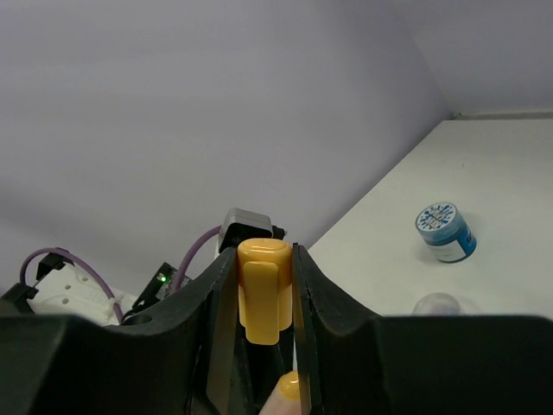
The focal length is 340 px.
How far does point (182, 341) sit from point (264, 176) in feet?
2.333

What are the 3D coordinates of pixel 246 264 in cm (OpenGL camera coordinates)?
(-1.2, -2.1, -13.4)

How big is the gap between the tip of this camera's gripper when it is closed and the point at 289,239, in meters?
0.670

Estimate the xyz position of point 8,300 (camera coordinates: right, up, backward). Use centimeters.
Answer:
(-32.2, -10.8, -40.3)

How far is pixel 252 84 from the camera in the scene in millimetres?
711

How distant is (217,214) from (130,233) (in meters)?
0.183

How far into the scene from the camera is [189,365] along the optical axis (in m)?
0.063

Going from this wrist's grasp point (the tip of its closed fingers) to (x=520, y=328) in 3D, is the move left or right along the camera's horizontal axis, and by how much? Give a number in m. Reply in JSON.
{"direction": "right", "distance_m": 0.029}

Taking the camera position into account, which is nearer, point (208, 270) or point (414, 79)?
point (208, 270)

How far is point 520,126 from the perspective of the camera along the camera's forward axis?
25.18 inches

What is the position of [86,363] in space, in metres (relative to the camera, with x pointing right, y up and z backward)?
(-0.020, -0.016, -0.035)

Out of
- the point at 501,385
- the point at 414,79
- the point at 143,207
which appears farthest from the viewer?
the point at 414,79

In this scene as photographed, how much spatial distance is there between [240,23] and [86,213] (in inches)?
19.12

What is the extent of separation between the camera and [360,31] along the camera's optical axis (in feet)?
2.463

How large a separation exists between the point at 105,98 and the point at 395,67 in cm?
63.1

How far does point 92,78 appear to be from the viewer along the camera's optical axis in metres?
0.621

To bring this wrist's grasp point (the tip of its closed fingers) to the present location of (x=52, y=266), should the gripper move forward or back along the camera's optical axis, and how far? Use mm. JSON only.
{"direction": "forward", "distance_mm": 295}

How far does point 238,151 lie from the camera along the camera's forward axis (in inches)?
28.90

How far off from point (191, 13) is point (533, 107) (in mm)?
693

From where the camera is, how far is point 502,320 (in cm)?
3.4

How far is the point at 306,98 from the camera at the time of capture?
75.1 centimetres

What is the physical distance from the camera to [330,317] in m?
0.073

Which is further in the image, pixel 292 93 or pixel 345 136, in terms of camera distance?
pixel 345 136

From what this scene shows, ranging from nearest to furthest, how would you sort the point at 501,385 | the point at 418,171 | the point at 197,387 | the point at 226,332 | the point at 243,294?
1. the point at 501,385
2. the point at 197,387
3. the point at 226,332
4. the point at 243,294
5. the point at 418,171

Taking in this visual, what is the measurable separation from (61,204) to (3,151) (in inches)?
5.11

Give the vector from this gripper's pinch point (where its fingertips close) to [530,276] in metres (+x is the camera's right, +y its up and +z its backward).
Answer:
(0.319, -0.063, -0.270)

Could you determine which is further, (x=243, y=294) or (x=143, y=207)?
(x=143, y=207)
